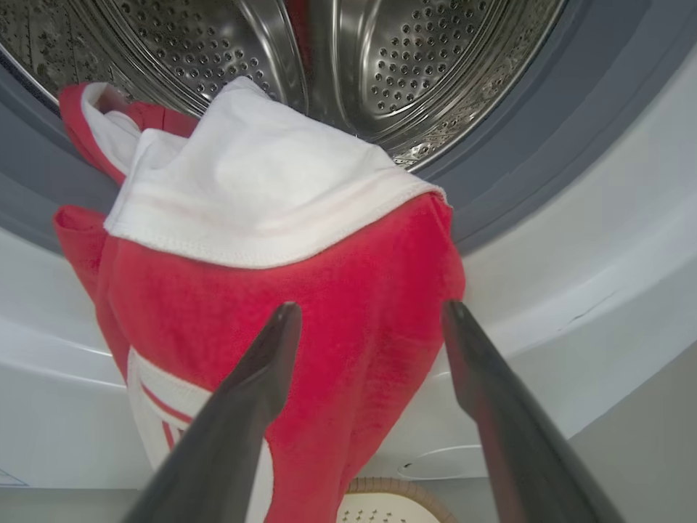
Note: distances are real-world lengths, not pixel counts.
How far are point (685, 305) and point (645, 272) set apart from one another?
43 millimetres

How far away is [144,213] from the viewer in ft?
0.445

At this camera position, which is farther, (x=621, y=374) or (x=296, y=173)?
(x=621, y=374)

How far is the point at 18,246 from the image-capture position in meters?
0.160

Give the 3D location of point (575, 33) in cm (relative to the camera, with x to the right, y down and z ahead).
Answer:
(8.2, -8.3, 12.0)

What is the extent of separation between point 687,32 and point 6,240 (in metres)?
0.271

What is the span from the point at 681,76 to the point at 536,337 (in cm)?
13.8

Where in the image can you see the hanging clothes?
(311, 290)

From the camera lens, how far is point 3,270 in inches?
6.62

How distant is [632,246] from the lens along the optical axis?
16.3 centimetres

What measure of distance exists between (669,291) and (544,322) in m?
0.061

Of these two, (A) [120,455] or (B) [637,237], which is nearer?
(B) [637,237]

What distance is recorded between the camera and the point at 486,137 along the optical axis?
159 mm

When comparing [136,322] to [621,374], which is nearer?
[136,322]

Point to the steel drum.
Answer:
(414, 58)

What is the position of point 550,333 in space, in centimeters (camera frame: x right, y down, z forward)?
(11.3, 4.1, 19.3)

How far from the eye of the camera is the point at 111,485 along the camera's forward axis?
0.363m

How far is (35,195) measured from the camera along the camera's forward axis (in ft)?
0.560

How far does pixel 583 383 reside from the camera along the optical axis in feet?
0.789
